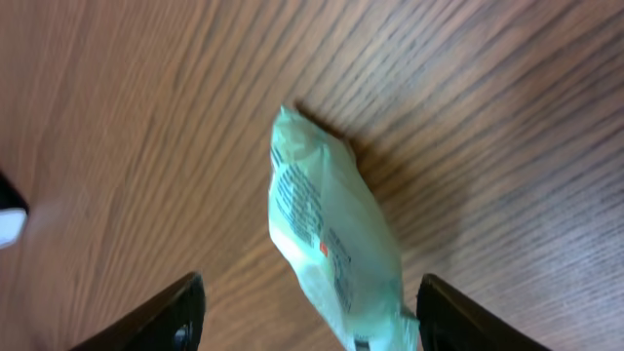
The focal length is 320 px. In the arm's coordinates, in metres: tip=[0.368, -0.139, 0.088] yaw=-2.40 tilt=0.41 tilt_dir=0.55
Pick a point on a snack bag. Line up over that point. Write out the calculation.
Snack bag: pixel (332, 238)
Where the gripper would land: (356, 216)
Error right in the image ~ -0.007 m
Error up in the image ~ -0.007 m
Image right, in the arm's axes = (cos(yaw), sin(yaw)) = (cos(-2.40), sin(-2.40)) = (-0.737, -0.675)
Image up, in the arm's axes = (-sin(yaw), cos(yaw)) = (0.675, -0.737)
Move = error right * image right + error up * image up = -0.007 * (-0.737, -0.675) + (-0.007) * (0.675, -0.737) = (0.000, 0.010) m
Goal = tip + move = (0.368, -0.139) + (0.000, 0.010) = (0.368, -0.129) m
Length of the move = sqrt(0.000**2 + 0.010**2) = 0.010 m
Lined up already (within 0.02 m)? 0.010 < 0.02, so yes
